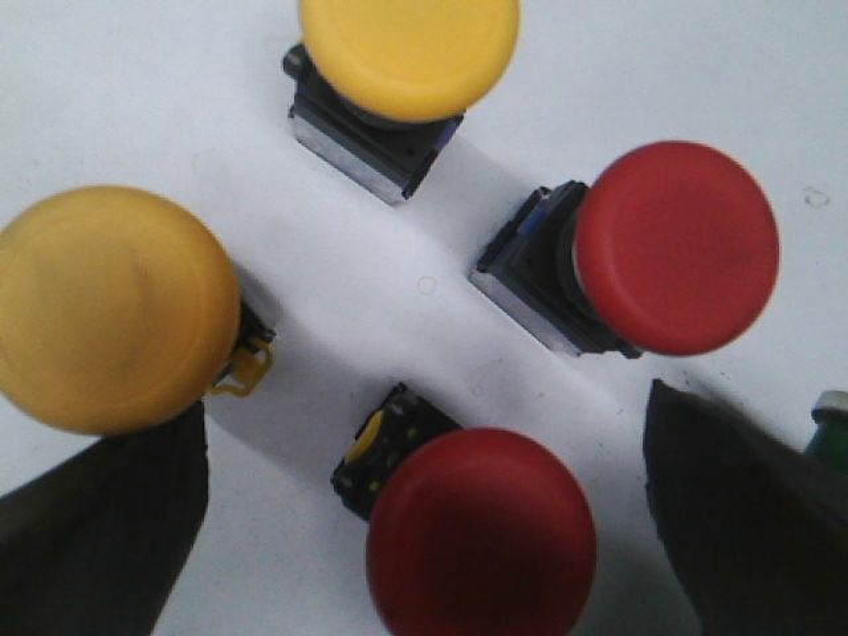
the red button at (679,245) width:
1.5 inches
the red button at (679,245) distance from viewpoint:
4.6 inches
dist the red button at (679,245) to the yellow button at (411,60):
2.2 inches
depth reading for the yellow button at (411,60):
4.3 inches
